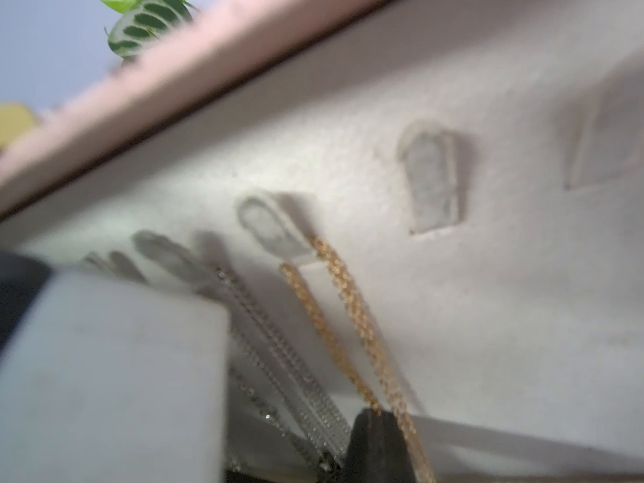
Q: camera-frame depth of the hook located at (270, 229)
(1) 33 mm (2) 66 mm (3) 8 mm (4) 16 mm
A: 2
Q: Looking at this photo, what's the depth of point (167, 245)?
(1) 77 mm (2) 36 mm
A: 1
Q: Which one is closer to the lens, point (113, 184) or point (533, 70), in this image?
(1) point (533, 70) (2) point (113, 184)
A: 1
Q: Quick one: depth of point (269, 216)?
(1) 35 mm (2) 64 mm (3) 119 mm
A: 2
